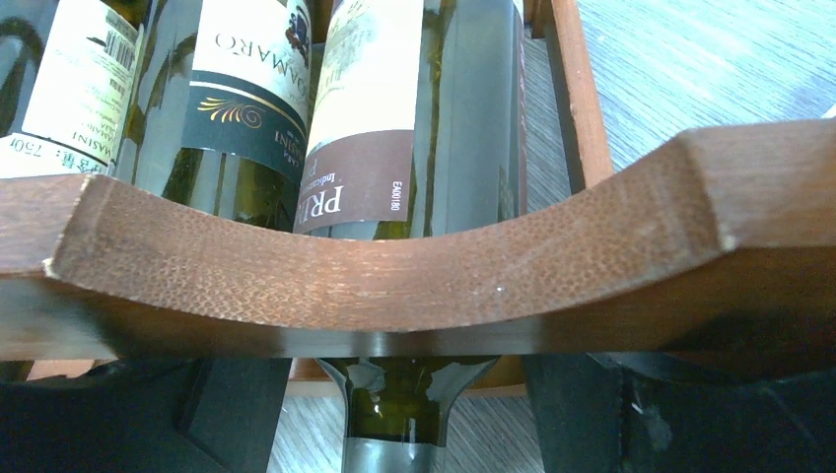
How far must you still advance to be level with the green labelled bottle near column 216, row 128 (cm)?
4.7
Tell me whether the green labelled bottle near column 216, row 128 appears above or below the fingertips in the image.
above
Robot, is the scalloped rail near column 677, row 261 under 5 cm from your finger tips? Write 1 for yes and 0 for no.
0
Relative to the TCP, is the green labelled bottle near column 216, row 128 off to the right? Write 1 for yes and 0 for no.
0
